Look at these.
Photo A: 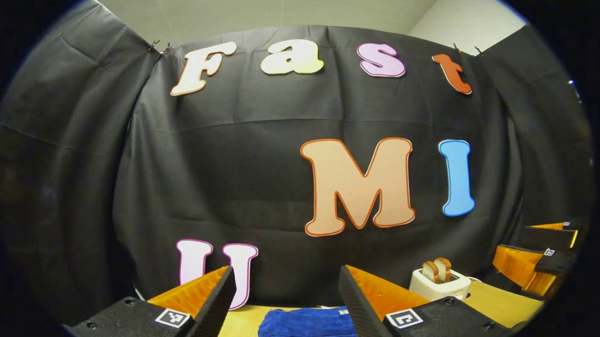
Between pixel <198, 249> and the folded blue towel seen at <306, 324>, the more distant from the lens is pixel <198, 249>.
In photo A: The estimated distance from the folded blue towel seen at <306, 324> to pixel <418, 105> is 87.6 centimeters.
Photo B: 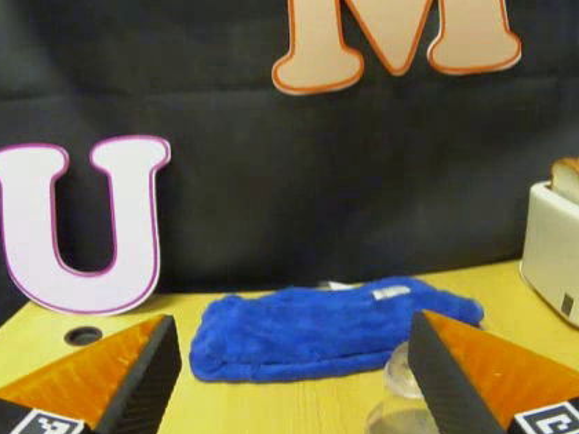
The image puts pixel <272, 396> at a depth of 42.6 centimeters.
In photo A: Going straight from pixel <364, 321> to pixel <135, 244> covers 88.8 centimeters.
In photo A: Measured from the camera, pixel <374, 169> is 57.9 centimeters away.
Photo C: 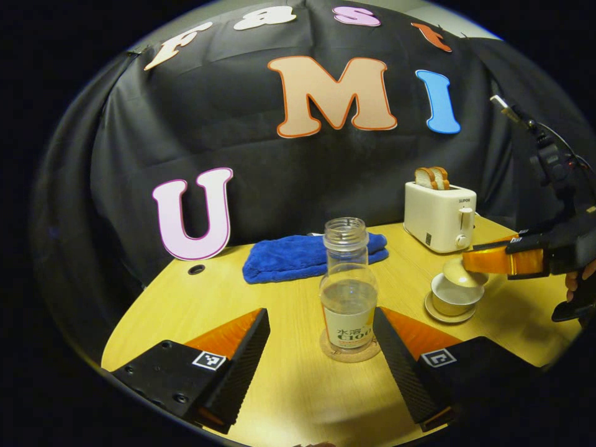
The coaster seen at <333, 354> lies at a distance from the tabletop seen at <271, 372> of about 8.3 centimeters.
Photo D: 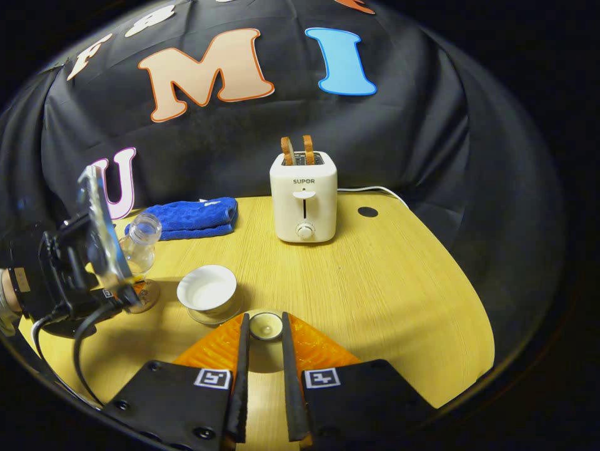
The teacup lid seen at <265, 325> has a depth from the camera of 12.7 centimeters.
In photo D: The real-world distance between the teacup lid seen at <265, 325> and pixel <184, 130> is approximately 61.8 centimeters.
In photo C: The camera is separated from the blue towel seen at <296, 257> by 42.5 centimeters.
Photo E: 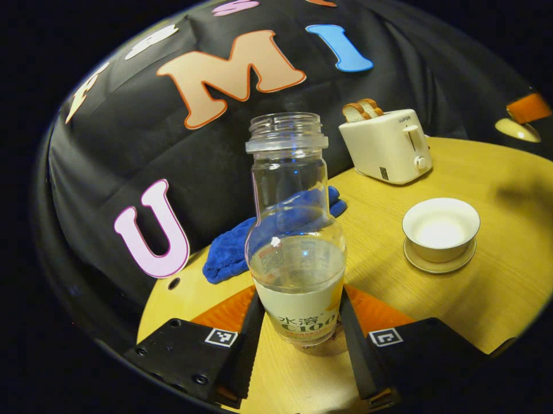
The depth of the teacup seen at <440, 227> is 13.9 centimeters.
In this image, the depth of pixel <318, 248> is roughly 8.9 centimeters.
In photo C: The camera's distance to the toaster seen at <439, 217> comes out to 35.5 centimeters.
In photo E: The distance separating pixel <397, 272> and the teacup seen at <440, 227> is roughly 7.7 centimeters.
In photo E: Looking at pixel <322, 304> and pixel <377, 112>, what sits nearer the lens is pixel <322, 304>.
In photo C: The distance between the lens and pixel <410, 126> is 46.1 centimeters.
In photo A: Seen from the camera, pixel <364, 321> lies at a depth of 7.1 centimeters.
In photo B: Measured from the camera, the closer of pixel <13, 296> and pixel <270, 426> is pixel <270, 426>.
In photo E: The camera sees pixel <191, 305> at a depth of 29.4 centimeters.
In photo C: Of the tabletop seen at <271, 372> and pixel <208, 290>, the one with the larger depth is pixel <208, 290>.
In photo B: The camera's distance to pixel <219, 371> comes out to 43.6 centimeters.
